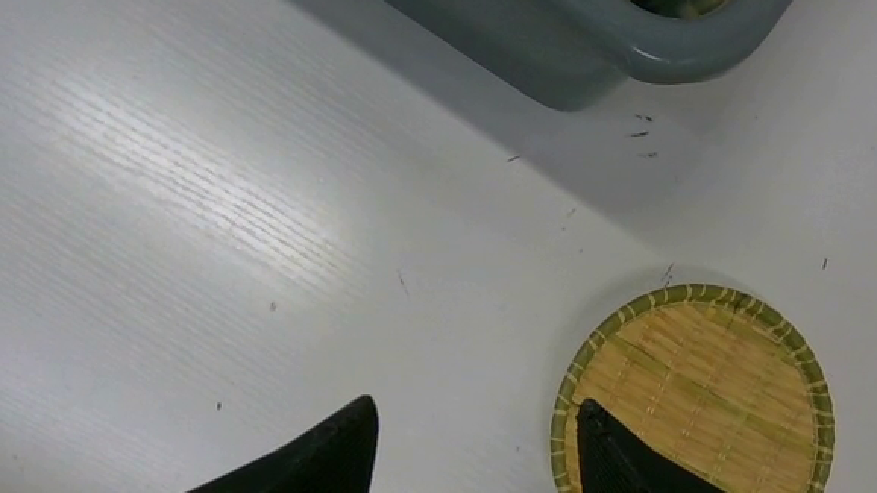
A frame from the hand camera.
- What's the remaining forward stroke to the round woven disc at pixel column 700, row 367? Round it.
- 13 centimeters along the approach axis.
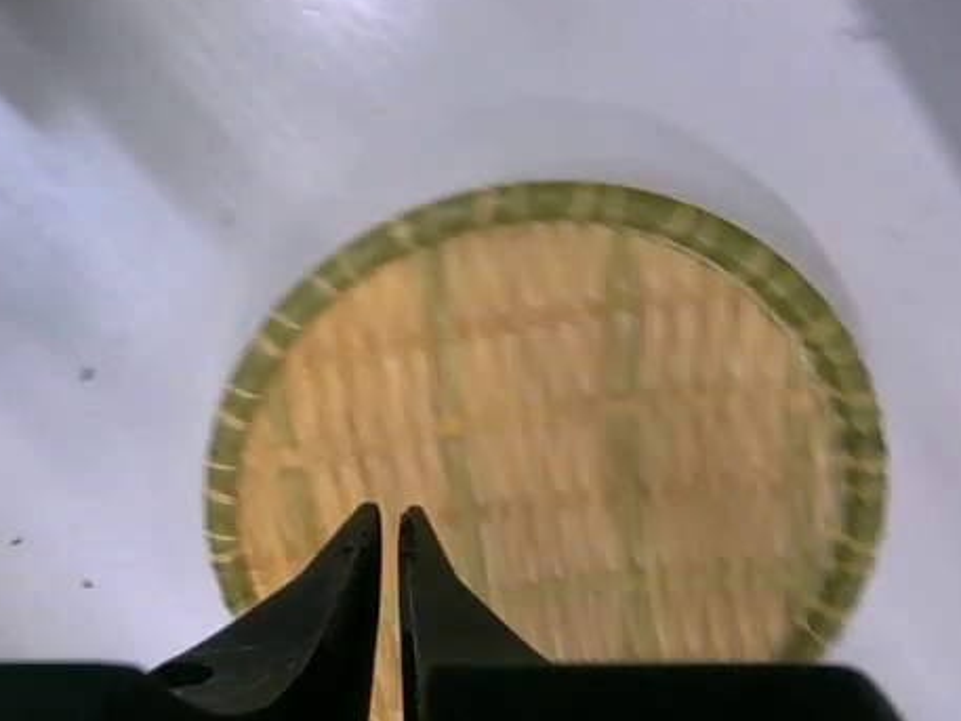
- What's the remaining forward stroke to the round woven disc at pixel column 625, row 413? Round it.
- 6 centimeters along the approach axis.
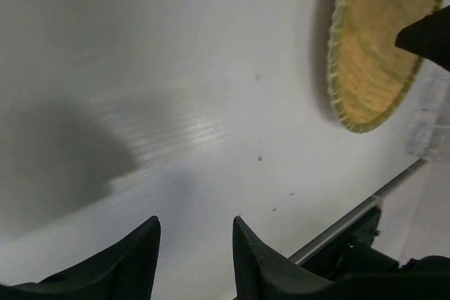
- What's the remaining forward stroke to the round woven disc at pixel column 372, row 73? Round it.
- 17 centimeters along the approach axis.
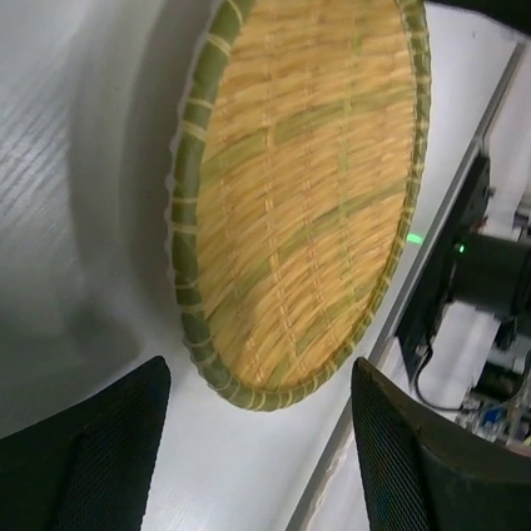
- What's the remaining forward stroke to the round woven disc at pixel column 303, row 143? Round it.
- 7 centimeters along the approach axis.
